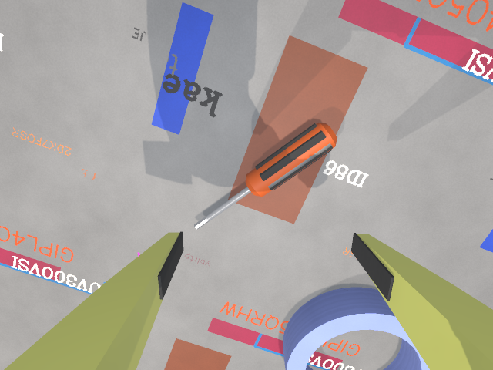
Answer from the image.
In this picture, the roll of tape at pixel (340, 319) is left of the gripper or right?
right

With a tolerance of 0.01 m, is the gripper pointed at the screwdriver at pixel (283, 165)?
No.

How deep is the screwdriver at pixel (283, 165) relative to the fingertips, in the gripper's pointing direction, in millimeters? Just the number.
42

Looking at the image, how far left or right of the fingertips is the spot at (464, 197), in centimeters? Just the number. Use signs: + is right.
12.6

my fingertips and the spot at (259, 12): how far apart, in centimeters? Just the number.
11.6

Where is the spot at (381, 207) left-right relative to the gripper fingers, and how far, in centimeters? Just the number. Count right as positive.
7.7

